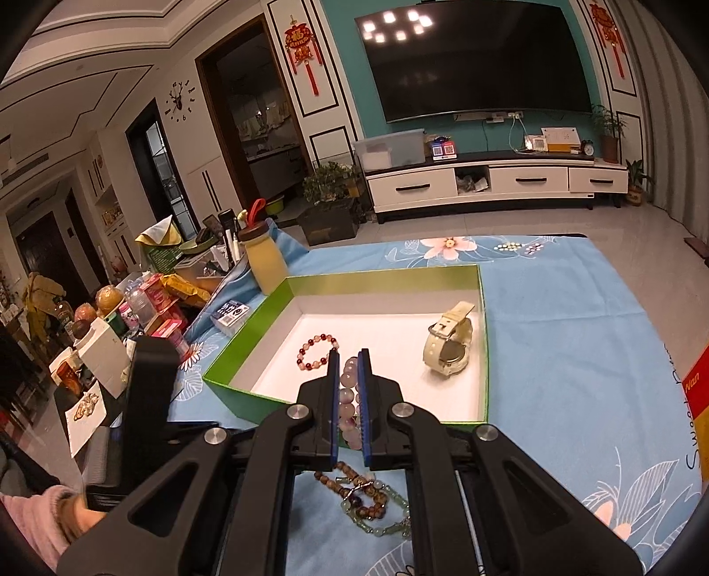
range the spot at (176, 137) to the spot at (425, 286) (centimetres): 331
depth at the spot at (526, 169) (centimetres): 138
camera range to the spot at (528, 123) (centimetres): 140
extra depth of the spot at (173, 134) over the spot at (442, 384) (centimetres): 200
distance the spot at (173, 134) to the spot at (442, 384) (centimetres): 345
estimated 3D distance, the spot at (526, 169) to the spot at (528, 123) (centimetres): 46
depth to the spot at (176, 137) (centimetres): 227
